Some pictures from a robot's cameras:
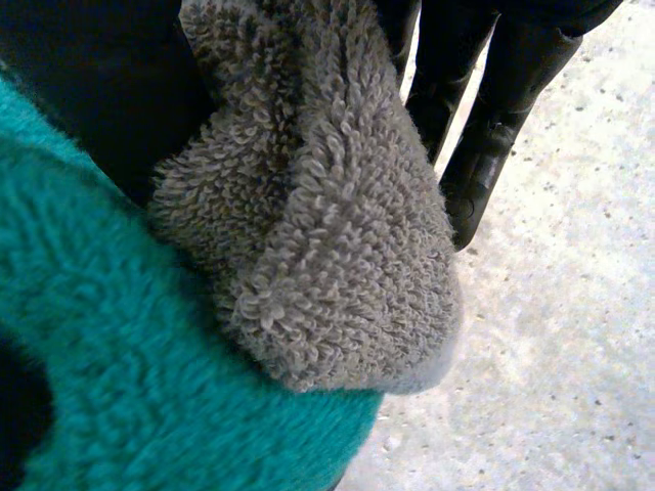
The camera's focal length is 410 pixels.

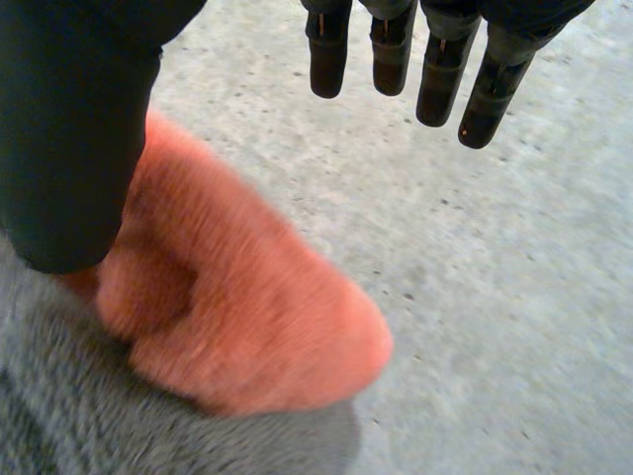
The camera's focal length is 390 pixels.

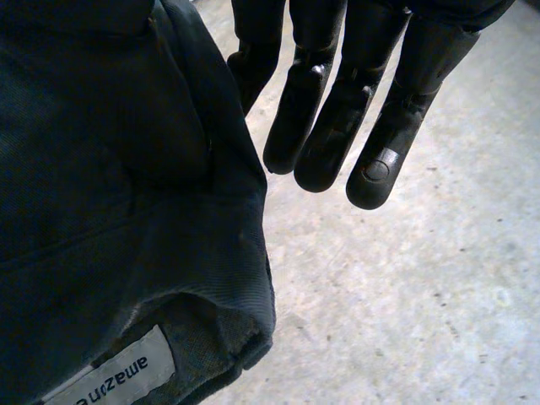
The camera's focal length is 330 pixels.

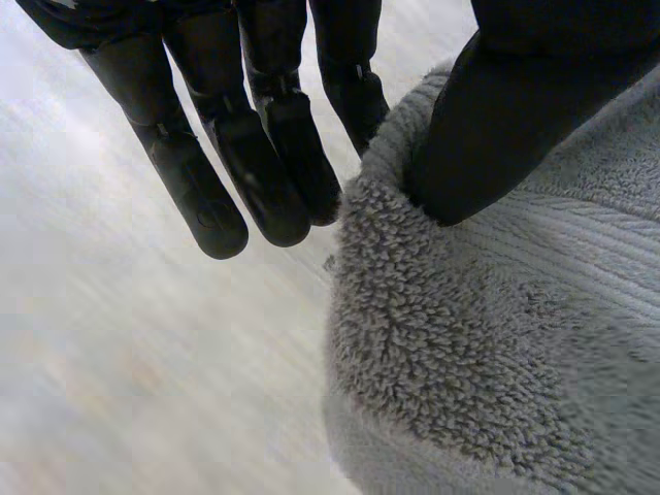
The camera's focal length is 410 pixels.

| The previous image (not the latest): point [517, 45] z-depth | 1002 mm |
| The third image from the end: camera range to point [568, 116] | 567 mm |
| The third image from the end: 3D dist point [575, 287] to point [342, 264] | 316 mm |
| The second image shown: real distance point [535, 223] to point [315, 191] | 313 mm |
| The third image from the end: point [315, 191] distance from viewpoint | 564 mm |
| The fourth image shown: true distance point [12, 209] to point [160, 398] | 314 mm |
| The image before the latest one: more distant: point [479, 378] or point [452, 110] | Point [452, 110] |
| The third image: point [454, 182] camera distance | 838 mm |
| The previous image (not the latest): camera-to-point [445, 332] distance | 714 mm |
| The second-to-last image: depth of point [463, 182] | 839 mm |
